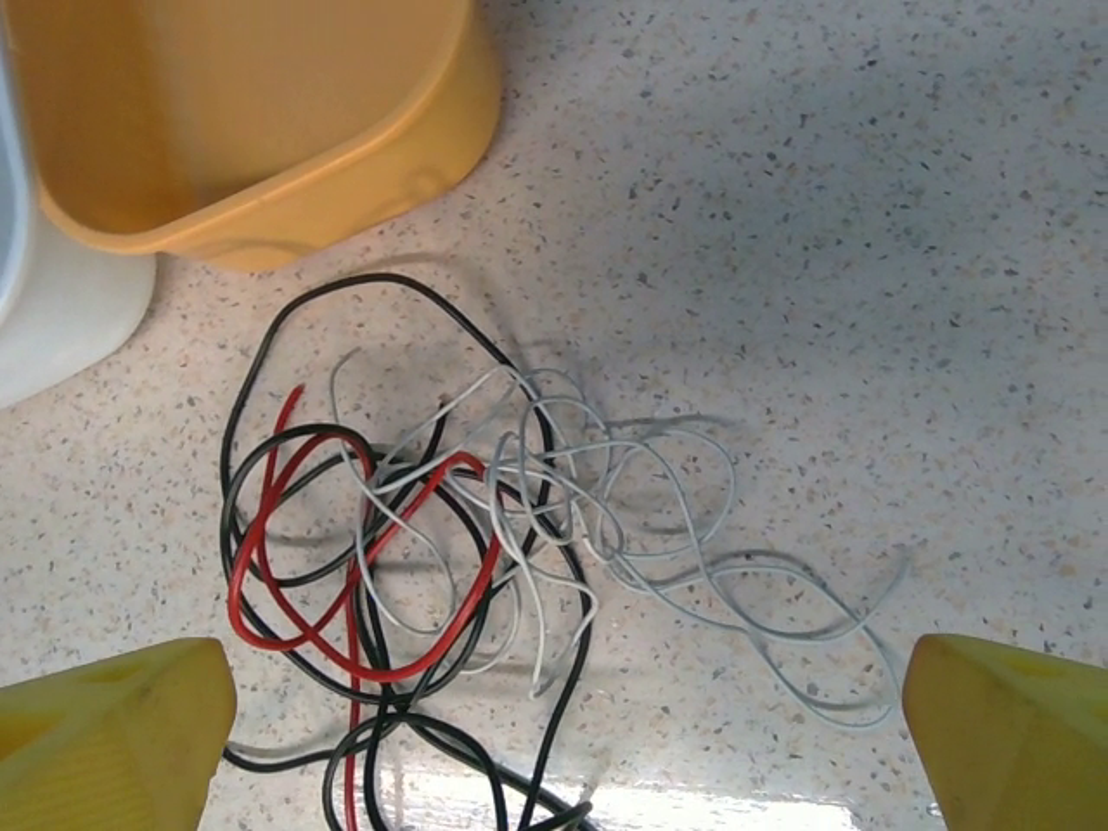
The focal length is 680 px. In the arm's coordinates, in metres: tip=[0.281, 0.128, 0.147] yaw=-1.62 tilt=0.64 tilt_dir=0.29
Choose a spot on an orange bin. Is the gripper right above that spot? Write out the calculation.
Orange bin: pixel (236, 134)
Spot straight below the gripper: (664, 581)
Error right in the picture ≈ -0.170 m
Error up in the picture ≈ 0.179 m
Picture right, in the arm's axes = (cos(yaw), sin(yaw)) = (cos(-1.62), sin(-1.62)) = (-0.049, -0.999)
Picture up, in the arm's axes = (-sin(yaw), cos(yaw)) = (0.999, -0.049)
Move = error right × picture right + error up × picture up = -0.170 × (-0.049, -0.999) + 0.179 × (0.999, -0.049) = (0.187, 0.161) m
New position = tip + move = (0.281, 0.128) + (0.187, 0.161) = (0.468, 0.289) m
Distance to move = √(0.187² + 0.161²) = 0.247 m
Lined up (within 0.02 m)? 0.247 ≥ 0.02, so no
